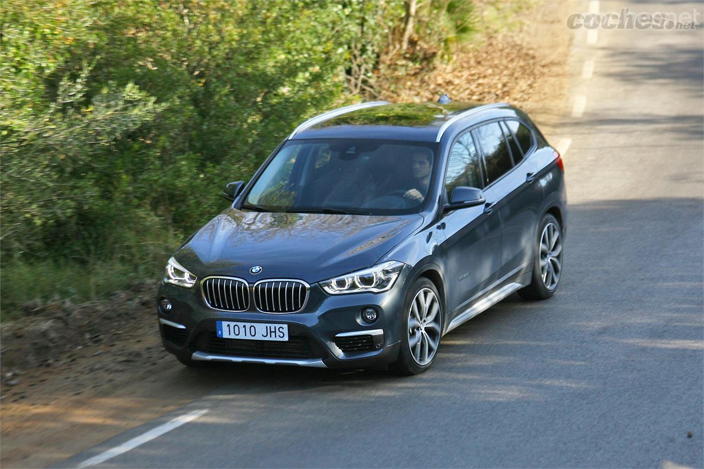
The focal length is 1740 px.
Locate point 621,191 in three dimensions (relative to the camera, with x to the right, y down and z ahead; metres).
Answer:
(3.75, -0.60, 24.22)

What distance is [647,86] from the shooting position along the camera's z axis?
1469 inches

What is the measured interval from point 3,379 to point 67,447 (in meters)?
2.56

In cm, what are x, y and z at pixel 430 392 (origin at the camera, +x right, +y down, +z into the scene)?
(53, 108, 1189)

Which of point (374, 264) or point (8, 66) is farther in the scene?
point (8, 66)

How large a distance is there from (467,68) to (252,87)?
51.4 feet

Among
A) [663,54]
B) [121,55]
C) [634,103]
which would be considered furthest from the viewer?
[663,54]

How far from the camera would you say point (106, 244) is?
1855 cm

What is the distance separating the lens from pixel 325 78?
24233 mm

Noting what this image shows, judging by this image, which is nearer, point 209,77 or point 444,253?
point 444,253

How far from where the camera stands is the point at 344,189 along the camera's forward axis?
13895 millimetres

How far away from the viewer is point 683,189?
941 inches

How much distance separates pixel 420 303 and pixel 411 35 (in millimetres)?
23698

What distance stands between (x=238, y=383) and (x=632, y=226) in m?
9.20

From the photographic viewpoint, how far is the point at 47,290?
15989mm

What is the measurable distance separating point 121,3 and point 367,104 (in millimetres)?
4932

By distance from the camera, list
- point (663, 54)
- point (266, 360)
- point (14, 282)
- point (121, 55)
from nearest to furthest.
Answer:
1. point (266, 360)
2. point (14, 282)
3. point (121, 55)
4. point (663, 54)

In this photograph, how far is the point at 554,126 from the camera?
32.0 metres

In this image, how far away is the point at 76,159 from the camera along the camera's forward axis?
58.5ft

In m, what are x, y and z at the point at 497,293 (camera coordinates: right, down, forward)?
(1.22, 0.50, 14.65)

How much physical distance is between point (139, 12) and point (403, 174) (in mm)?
7884

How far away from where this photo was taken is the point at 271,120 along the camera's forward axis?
2198 centimetres
